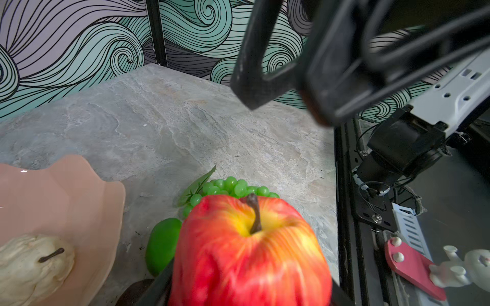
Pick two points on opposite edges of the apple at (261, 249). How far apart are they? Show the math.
Actual size ~ 5.0 cm
Edges: (175, 249), (320, 249)
Size in the image = 320 - 175 = 145 px
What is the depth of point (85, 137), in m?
0.367
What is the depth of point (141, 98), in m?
0.494
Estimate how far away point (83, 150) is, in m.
0.342
